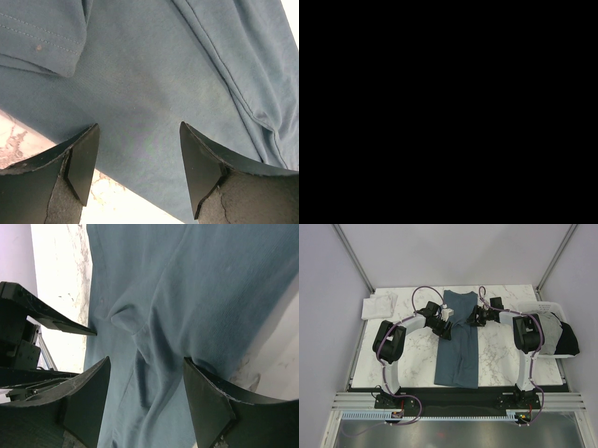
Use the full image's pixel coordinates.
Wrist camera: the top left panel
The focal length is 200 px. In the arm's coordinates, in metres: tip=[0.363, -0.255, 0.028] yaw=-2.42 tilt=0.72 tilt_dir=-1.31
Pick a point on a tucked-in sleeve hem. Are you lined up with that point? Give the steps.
Tucked-in sleeve hem: pixel (32, 30)
Going straight down, the gripper lands at: (131, 121)
Gap right in the image ≈ -0.065 m
Gap up in the image ≈ 0.069 m
Image right, in the arm's axes = (cos(yaw), sin(yaw)) = (cos(-2.42), sin(-2.42)) = (-0.751, -0.661)
Image up, in the arm's axes = (-sin(yaw), cos(yaw)) = (0.661, -0.751)
Move = gap right * image right + gap up * image up = -0.065 * (-0.751, -0.661) + 0.069 * (0.661, -0.751) = (0.094, -0.009) m
New position = tip + move = (0.363, -0.255) + (0.094, -0.009) = (0.457, -0.264) m
Distance to move = sqrt(0.094^2 + (-0.009)^2) = 0.094 m
Lined up (within 0.02 m)? 0.094 >= 0.02, so no
